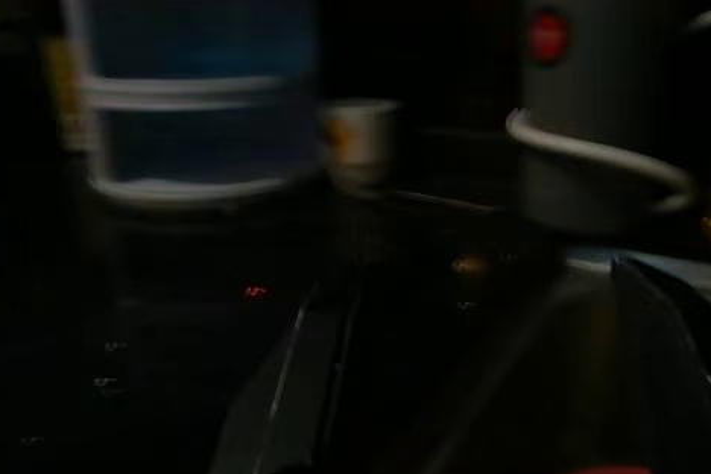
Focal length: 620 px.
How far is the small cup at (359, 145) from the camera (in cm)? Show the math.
Real span ≈ 6.9 cm
Edges: (327, 145), (394, 145)
Span in the image = 394 - 327 = 67 px
Depth = focal length × real span / span in the image = 620 × 6.9 / 67 = 63.9 cm
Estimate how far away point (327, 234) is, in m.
0.505
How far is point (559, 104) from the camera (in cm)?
47.9
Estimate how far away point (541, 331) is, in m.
0.428
